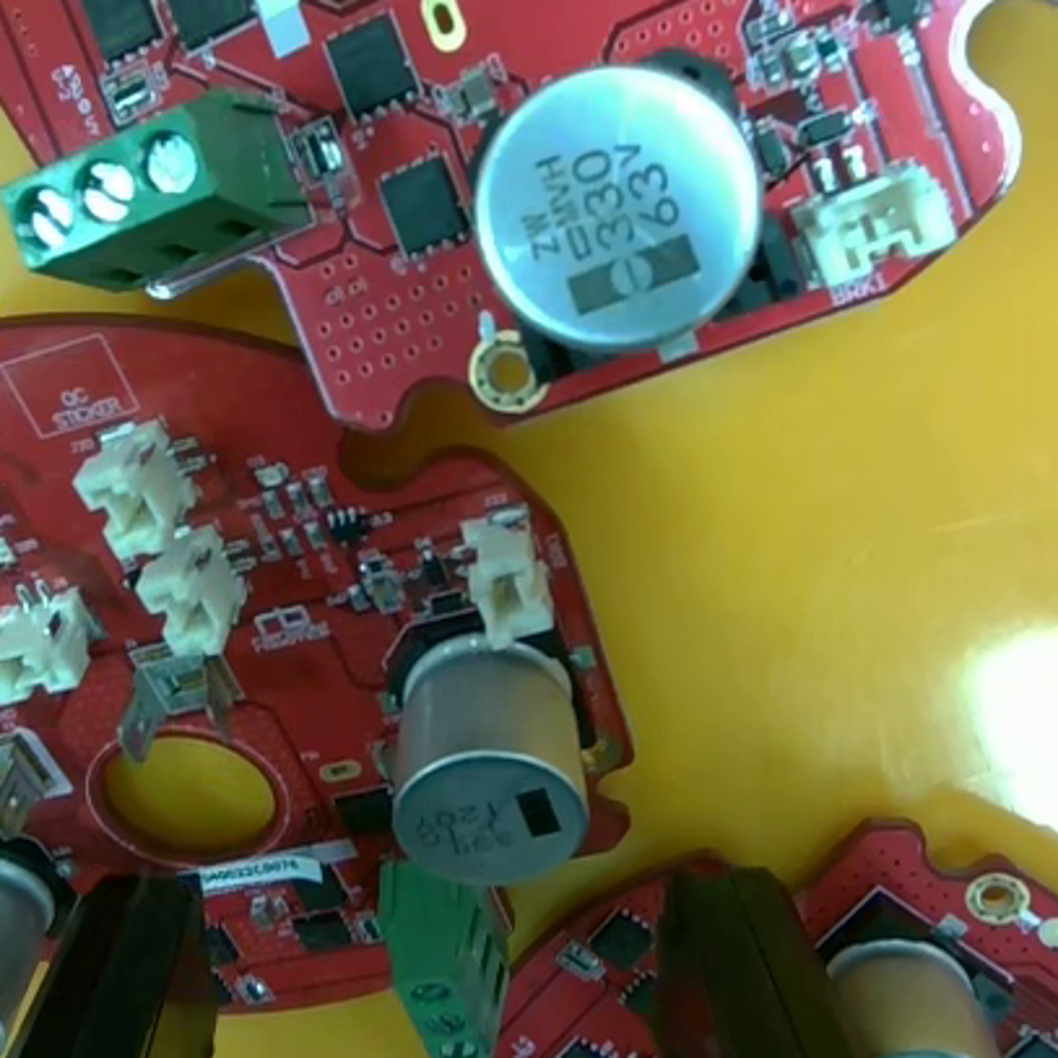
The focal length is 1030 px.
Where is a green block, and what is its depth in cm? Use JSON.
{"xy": [206, 178], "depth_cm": 6.4}
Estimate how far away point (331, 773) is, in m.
0.104
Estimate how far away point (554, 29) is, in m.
0.071
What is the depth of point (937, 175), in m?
0.066
